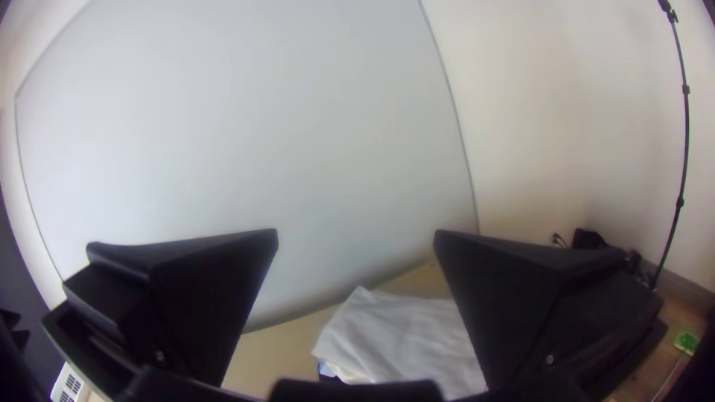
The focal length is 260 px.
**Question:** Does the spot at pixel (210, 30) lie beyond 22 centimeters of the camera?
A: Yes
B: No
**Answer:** A

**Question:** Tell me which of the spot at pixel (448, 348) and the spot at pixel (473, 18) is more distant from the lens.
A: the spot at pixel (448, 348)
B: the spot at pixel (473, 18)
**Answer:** B

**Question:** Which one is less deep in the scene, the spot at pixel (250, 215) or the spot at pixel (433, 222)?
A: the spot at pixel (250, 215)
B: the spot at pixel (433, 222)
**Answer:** A

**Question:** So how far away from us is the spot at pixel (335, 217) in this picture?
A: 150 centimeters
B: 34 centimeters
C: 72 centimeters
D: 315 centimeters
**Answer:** C

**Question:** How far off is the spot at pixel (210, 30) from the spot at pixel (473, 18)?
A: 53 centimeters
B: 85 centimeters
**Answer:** B

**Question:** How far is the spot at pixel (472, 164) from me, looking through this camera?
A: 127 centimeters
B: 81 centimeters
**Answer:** B

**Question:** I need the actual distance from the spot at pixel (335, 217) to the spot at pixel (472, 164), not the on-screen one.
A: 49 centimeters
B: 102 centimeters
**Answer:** A

